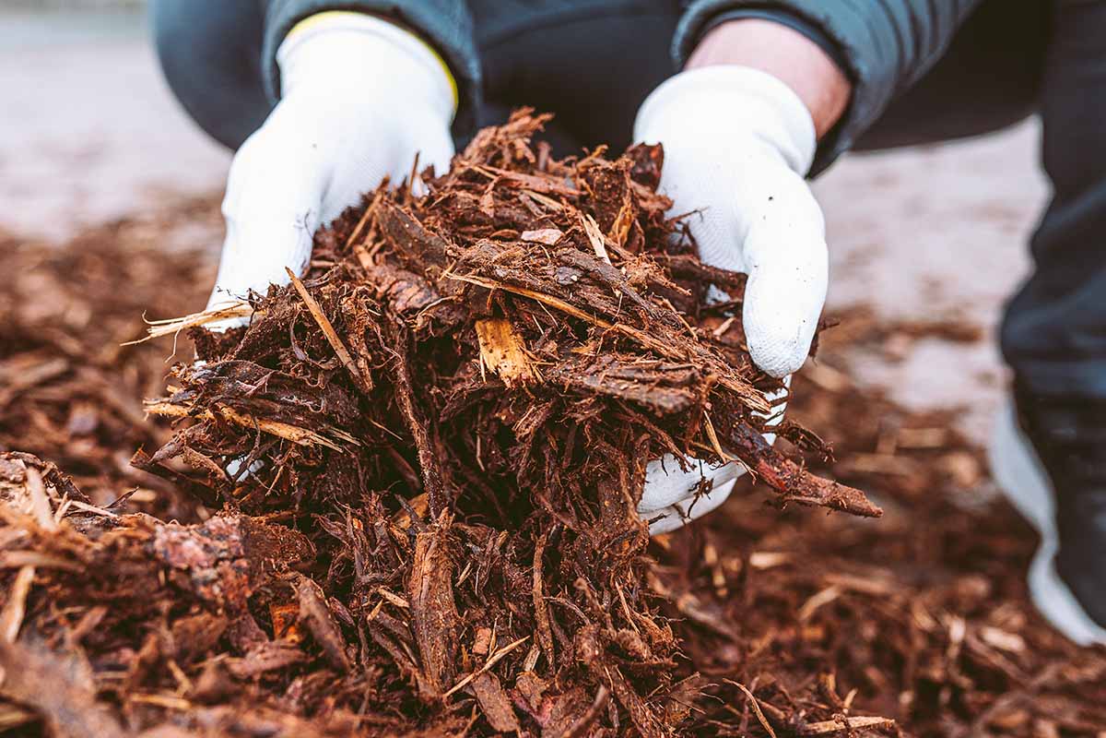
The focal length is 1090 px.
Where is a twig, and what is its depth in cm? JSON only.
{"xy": [193, 321], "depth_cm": 42.6}
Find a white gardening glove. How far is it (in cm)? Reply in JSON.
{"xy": [740, 232], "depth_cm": 46.9}
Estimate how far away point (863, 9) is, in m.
0.565
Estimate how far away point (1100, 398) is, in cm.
64.6
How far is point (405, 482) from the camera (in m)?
0.430
